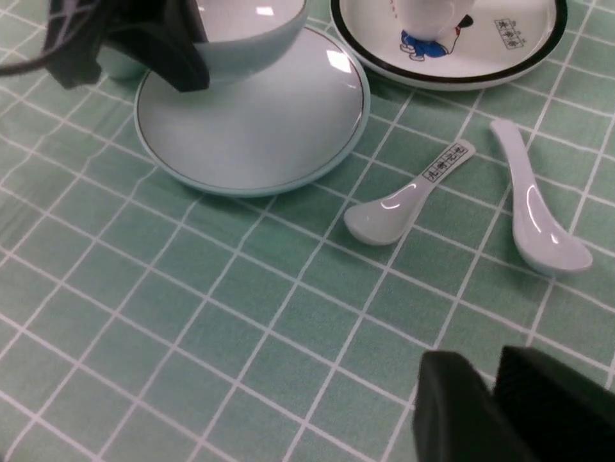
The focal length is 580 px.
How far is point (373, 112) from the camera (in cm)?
46.3
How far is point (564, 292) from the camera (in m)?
0.378
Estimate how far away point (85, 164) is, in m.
0.456
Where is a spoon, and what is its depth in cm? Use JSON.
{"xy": [555, 254], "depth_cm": 37.2}
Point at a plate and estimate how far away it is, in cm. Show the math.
Pixel: (507, 34)
Edges: (346, 45), (556, 45)
Span in pixels = 556 − 346 = 210 px
Real span ≈ 16.3 cm
Distance from the camera = focal length × real span / span in pixels = 580 × 16.3 / 210 = 45.0 cm
